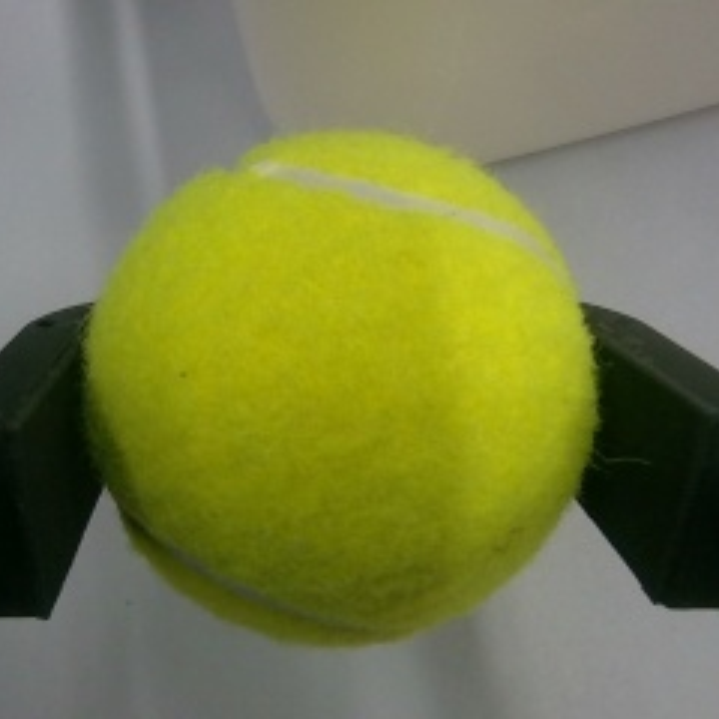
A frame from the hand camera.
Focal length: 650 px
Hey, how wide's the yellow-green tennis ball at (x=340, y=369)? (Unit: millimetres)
61 mm
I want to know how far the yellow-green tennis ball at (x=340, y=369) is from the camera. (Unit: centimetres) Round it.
7 cm
